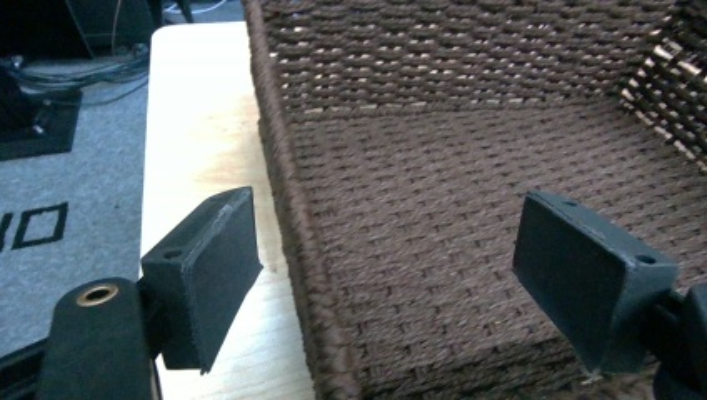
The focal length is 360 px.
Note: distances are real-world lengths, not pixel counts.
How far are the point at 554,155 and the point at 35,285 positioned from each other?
42.23 inches

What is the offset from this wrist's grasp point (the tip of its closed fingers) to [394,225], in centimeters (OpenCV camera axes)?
(1.9, 1.0, 14.0)

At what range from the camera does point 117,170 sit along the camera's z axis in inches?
41.89

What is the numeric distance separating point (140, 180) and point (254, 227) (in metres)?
1.117

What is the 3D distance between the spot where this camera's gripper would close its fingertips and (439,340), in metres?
0.124

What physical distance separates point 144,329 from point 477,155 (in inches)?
11.52

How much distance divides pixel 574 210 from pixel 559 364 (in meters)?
0.167

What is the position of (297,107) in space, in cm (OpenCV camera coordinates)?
(-4.6, -7.6, 29.5)

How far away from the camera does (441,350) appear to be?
203 millimetres

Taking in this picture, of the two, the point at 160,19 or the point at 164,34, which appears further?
the point at 160,19

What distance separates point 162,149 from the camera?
0.294 m

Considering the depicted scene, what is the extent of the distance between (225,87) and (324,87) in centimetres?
12.4

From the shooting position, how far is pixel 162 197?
0.264m

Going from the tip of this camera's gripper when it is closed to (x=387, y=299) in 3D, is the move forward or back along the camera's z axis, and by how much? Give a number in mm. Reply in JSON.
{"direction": "forward", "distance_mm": 105}

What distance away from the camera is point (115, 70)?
1.338 meters

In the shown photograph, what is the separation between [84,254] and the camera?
2.912 feet

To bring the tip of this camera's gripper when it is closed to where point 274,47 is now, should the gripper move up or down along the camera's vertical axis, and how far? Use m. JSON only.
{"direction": "up", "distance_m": 0.111}

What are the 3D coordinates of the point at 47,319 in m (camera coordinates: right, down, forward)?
(-0.670, 0.260, 0.786)

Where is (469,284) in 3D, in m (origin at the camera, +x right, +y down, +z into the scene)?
(0.074, 0.054, 0.231)

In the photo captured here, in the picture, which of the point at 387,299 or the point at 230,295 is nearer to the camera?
the point at 230,295

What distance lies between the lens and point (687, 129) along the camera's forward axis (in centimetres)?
32.8

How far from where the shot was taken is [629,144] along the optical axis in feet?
1.113

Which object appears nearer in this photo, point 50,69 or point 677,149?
point 677,149

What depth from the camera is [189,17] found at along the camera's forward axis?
1420 millimetres

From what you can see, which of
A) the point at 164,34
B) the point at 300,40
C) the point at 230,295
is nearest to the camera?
the point at 230,295

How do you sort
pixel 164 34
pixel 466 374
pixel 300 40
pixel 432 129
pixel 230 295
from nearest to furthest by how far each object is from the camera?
pixel 230 295 → pixel 466 374 → pixel 300 40 → pixel 432 129 → pixel 164 34

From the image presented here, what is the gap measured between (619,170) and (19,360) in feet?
1.271
